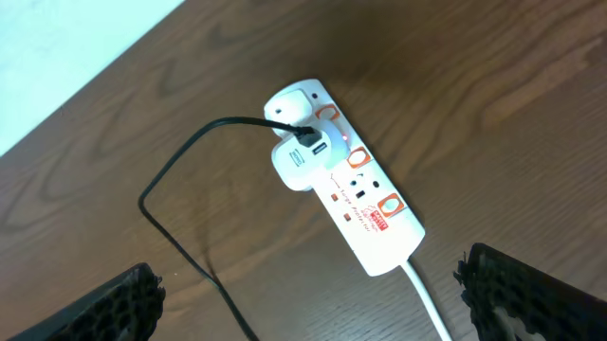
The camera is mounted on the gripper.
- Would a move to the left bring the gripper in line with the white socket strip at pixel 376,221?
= no
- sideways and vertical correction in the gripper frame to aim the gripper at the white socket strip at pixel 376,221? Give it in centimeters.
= right by 6.9, down by 9.1
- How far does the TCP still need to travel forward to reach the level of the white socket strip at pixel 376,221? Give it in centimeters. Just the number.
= 16.8
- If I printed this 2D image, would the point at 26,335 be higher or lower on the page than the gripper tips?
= lower
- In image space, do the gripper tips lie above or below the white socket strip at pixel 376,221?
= below
